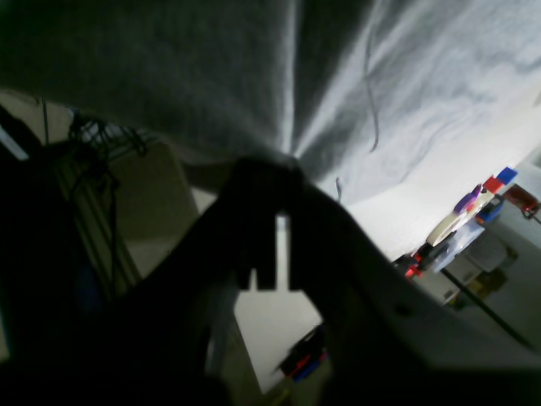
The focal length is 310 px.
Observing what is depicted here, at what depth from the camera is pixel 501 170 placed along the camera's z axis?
78.2 centimetres

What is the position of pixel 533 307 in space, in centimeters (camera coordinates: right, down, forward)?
(333.3, 132.0, 379.7)

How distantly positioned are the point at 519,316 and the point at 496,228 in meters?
1.15

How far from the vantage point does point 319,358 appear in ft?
2.16

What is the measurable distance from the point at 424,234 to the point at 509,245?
4299 millimetres

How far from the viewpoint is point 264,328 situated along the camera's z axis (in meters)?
0.44

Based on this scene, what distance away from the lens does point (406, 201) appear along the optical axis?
1.412ft

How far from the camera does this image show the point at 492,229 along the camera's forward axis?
13.452ft

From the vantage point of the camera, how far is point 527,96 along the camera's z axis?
438mm

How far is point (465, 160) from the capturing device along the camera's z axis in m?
0.48

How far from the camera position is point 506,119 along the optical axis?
45.4cm

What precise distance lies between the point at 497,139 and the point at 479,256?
4.53 m

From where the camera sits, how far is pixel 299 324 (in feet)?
1.82

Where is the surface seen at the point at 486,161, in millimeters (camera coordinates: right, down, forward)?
(418, -80, 587)

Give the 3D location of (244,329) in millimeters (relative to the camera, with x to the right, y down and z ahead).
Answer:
(-32, 156, 383)

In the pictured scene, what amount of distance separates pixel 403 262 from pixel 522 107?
396 mm

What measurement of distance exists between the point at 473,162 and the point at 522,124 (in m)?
0.15
